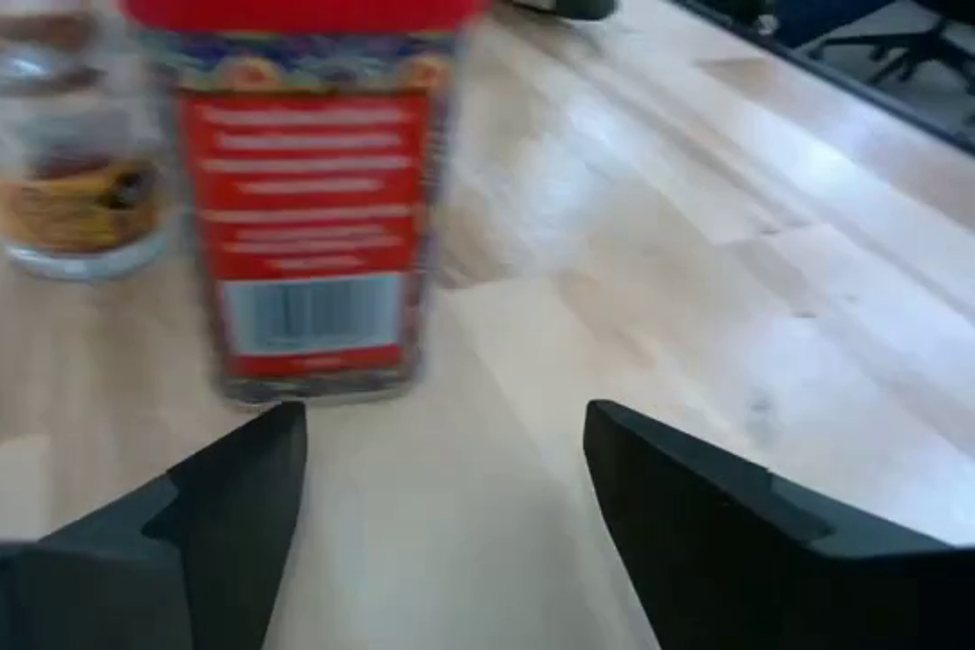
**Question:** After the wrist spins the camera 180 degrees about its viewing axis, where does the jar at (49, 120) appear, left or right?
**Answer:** Right.

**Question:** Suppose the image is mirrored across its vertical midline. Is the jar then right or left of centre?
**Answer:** Right.

